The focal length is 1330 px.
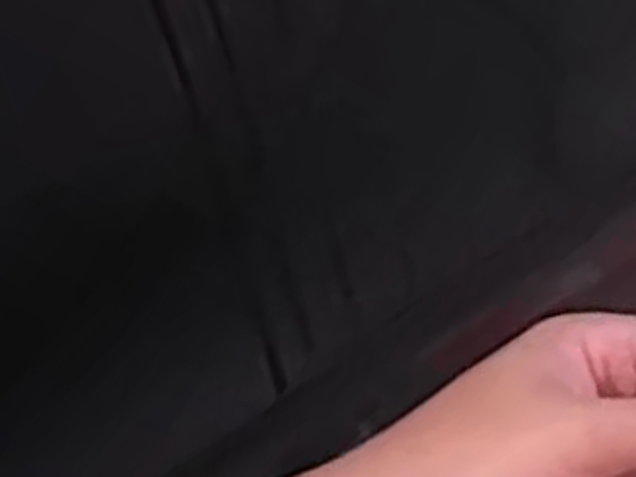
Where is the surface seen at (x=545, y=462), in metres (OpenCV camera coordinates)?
(0.064, 0.064, 0.372)

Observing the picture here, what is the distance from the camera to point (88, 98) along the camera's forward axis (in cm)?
50.2

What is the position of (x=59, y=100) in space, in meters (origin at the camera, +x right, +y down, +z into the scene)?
(-0.090, -0.049, 0.496)

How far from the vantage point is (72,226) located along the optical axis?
531mm

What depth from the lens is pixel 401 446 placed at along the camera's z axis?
0.393m

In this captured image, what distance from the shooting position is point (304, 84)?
543 millimetres

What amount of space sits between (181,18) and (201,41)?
21mm

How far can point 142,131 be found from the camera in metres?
0.523

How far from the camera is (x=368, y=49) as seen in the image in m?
0.547

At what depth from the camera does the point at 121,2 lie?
48.2 cm

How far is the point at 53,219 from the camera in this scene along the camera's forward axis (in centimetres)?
52.5

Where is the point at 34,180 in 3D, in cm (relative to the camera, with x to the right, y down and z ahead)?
(-10.1, -2.1, 51.0)

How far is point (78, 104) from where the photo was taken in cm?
50.1
